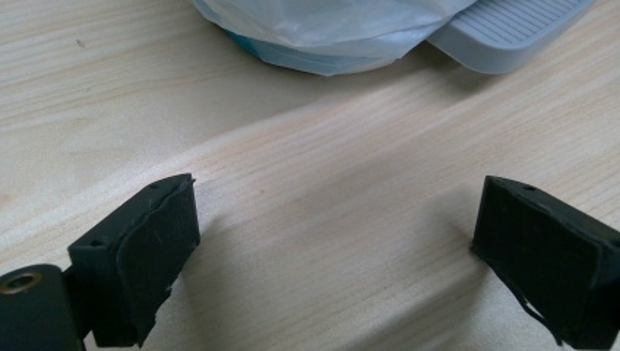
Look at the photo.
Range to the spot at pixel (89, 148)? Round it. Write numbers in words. five inches
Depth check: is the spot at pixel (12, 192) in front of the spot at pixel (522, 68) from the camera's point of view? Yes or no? yes
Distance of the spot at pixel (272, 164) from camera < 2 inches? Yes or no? no
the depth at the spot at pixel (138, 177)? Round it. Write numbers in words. four inches
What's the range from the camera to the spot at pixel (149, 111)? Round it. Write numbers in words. five inches
